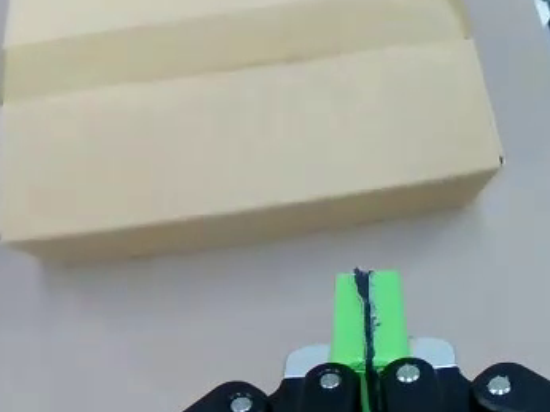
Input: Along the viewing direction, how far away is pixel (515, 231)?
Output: That's 17 in.
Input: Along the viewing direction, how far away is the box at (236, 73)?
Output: That's 15 in.
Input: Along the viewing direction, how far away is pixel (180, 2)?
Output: That's 16 in.
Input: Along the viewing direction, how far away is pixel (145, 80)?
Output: That's 15 in.
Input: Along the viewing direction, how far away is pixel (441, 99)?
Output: That's 14 in.
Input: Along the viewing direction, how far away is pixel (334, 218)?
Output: That's 16 in.
